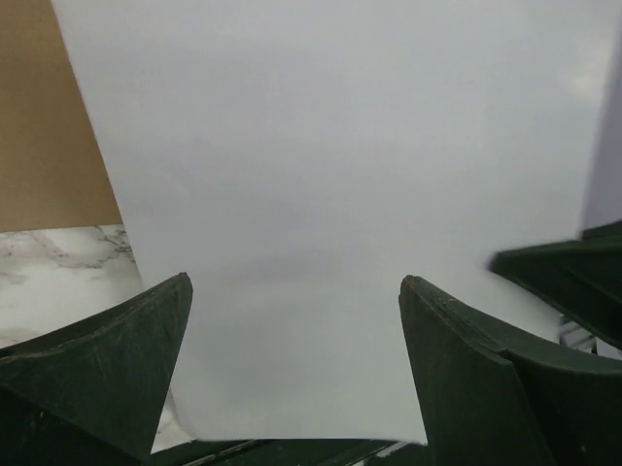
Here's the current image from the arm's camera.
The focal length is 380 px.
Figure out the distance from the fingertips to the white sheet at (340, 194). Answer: Around 9.8 cm
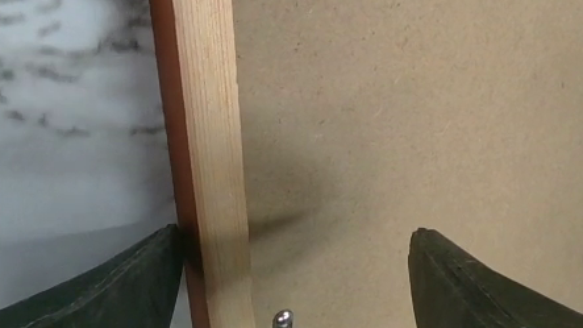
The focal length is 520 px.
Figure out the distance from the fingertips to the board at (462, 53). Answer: Around 9.2 cm
